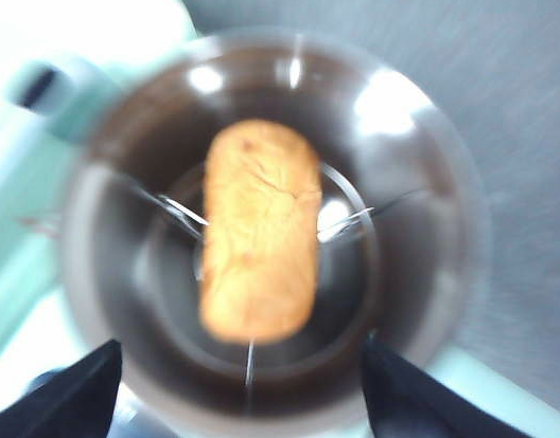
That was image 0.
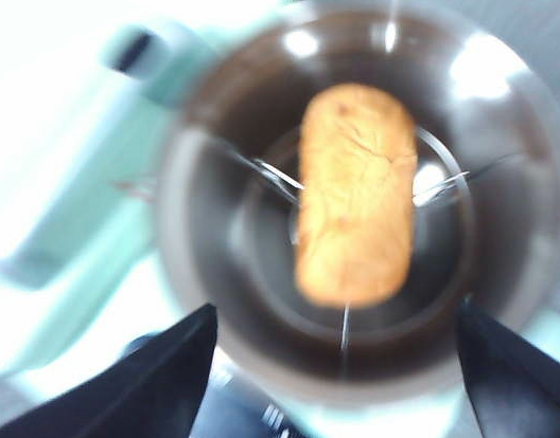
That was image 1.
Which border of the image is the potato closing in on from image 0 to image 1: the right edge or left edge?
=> right edge
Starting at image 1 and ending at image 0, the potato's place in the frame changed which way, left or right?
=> left
